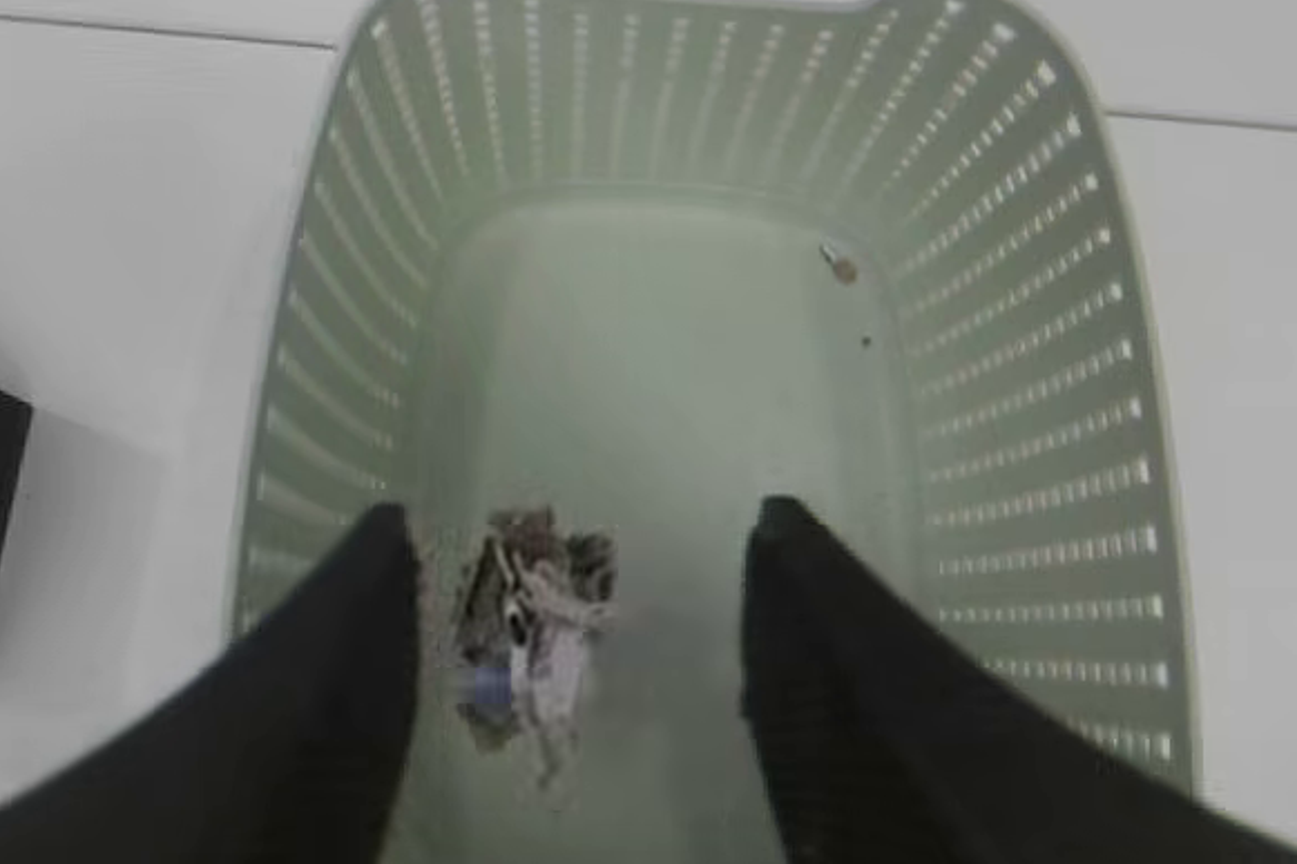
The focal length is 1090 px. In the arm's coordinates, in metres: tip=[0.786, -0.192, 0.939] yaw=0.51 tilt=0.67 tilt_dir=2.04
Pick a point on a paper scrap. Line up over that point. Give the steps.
Paper scrap: pixel (530, 637)
Where the gripper would land: (544, 559)
Offset right in the picture: about -0.003 m
Offset up in the picture: about -0.018 m
Picture right, in the arm's axes = (cos(yaw), sin(yaw)) = (cos(0.51), sin(0.51)) = (0.873, 0.488)
Picture up, in the arm's axes = (-sin(yaw), cos(yaw)) = (-0.488, 0.873)
Move = offset right * picture right + offset up * picture up = -0.003 * (0.873, 0.488) + (-0.018) * (-0.488, 0.873) = (0.006, -0.017) m
Target = tip + move = (0.786, -0.192) + (0.006, -0.017) = (0.792, -0.209) m
Length of the move = sqrt(0.006^2 + (-0.017)^2) = 0.018 m
Lined up before the move (within 0.02 m)? 0.018 < 0.02, so yes
